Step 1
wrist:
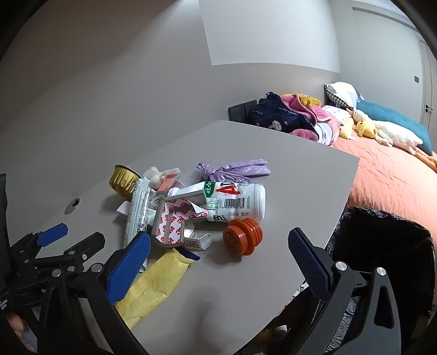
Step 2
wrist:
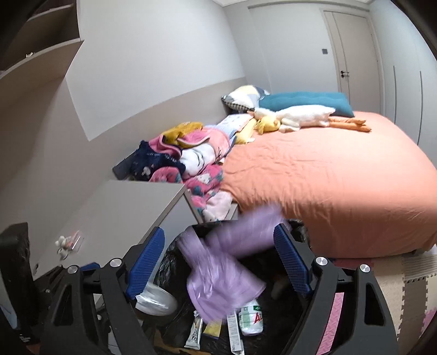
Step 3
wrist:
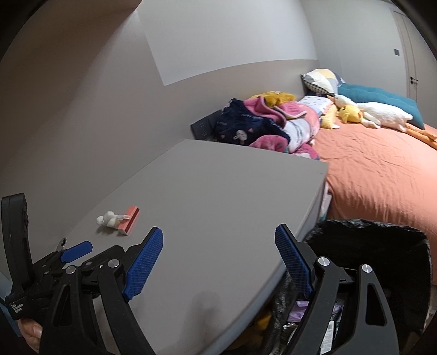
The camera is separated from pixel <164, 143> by 560 mm.
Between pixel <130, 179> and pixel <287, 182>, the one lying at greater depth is pixel <130, 179>.
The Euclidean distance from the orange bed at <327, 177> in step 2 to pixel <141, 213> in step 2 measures 830 mm.
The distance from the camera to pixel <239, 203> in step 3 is 282 mm.
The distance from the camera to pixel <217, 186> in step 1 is 244 mm.
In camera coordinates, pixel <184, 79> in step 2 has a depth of 1118 mm.
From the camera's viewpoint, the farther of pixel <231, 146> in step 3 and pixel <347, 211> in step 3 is pixel <347, 211> in step 3.
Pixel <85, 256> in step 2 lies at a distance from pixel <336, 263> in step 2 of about 1115 mm.
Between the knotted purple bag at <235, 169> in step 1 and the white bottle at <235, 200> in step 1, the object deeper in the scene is the knotted purple bag.
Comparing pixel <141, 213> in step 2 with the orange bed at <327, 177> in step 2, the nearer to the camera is pixel <141, 213> in step 2.
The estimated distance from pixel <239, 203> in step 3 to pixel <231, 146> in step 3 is 217 mm.
